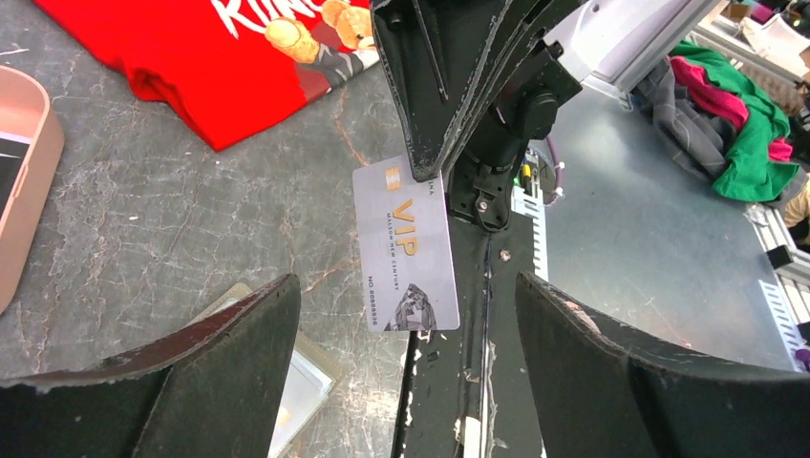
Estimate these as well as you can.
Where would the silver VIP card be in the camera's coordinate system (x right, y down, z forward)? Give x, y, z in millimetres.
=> -3, 13, 200
